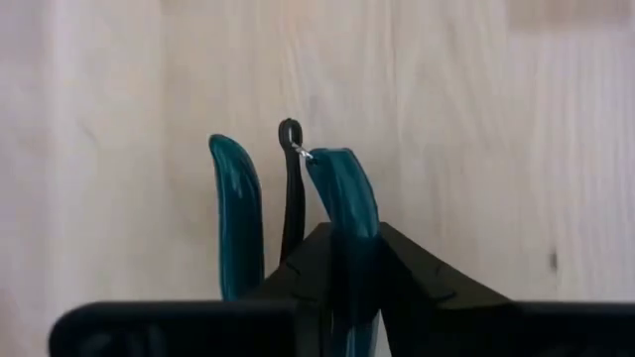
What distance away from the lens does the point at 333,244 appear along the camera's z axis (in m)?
0.088

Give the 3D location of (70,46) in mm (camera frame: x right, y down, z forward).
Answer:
(-112, -60, 143)

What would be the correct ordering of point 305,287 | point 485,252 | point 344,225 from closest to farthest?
point 305,287 < point 344,225 < point 485,252

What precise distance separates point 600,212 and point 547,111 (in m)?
0.047

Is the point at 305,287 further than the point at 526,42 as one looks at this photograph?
No

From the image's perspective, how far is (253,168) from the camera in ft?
0.421

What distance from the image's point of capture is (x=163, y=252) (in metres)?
0.138

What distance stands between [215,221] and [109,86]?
77mm

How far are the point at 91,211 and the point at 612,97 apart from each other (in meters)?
0.229

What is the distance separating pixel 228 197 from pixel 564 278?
0.459ft

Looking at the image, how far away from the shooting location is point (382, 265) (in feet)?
0.284

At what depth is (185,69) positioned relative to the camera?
0.141 meters

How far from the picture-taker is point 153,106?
141 mm

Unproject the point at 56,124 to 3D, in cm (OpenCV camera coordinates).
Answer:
(-11.8, -2.5, 14.2)

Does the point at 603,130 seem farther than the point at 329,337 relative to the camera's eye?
Yes

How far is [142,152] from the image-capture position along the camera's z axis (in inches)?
5.52

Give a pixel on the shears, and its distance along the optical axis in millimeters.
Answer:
(338, 183), 84 millimeters

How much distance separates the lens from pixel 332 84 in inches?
5.45
